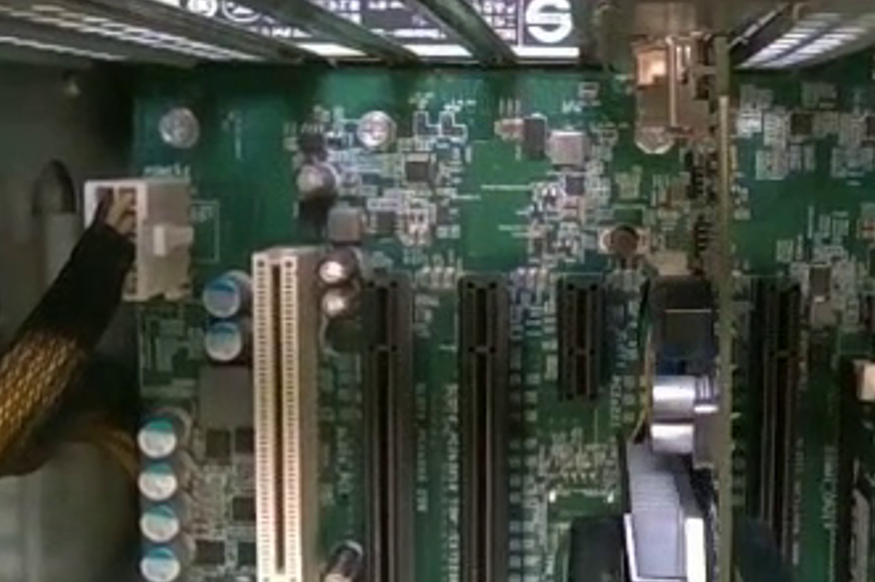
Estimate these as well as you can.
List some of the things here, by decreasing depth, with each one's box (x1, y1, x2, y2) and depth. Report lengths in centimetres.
- cylindrical capacitor: [137, 407, 190, 460]; 21.7 cm
- black PCIe slot: [748, 280, 804, 561]; 21.6 cm
- cylindrical capacitor: [204, 320, 248, 362]; 21.6 cm
- cylindrical capacitor: [201, 270, 251, 320]; 21.6 cm

